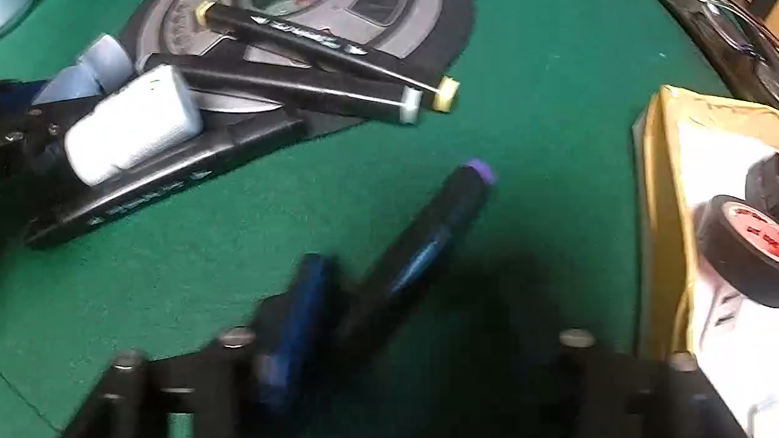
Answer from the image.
How broad is the purple-tipped black marker at (398,279)? A rough figure will do.
Answer: 2 cm
From this vantage point, how far off is the purple-tipped black marker at (398,279)?
[A] 12 cm
[B] 5 cm
[C] 8 cm
Answer: [A]
